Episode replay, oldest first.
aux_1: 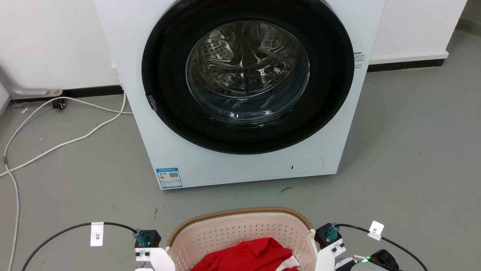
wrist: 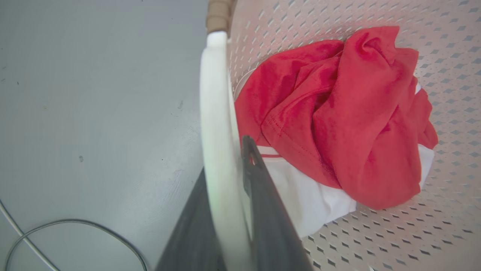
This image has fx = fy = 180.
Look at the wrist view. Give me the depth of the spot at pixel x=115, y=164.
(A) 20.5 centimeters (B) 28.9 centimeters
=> (B)
